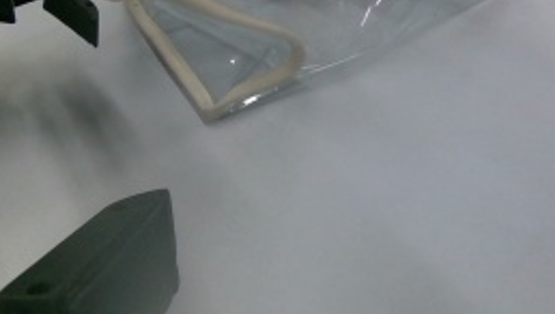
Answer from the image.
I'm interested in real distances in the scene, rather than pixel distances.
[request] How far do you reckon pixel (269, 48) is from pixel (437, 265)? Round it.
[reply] 18 centimeters
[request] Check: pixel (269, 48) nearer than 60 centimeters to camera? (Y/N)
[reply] Y
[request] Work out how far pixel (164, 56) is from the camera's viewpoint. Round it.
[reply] 34 centimeters
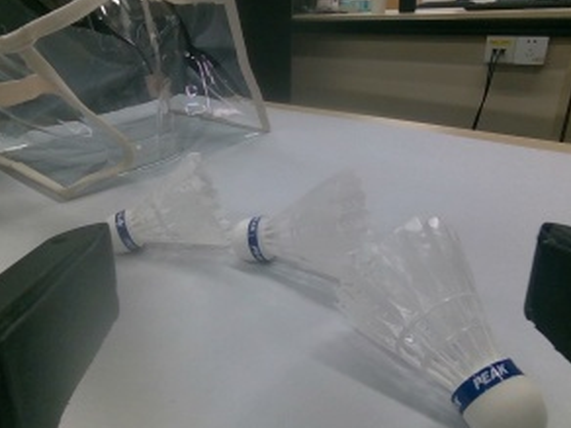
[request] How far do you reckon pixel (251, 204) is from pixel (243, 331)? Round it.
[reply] 14 centimeters
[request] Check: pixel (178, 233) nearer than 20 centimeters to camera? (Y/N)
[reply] N
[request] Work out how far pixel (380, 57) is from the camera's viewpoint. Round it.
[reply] 162 centimeters
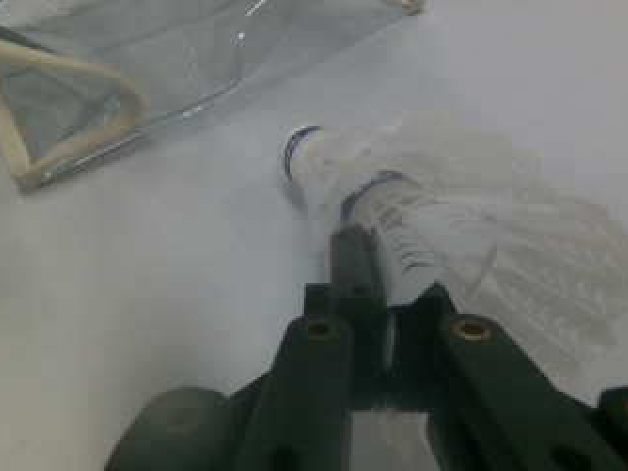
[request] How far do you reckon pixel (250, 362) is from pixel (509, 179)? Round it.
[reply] 11 centimeters
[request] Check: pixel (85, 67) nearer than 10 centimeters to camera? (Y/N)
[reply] N
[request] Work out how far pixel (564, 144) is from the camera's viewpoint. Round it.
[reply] 18 centimeters
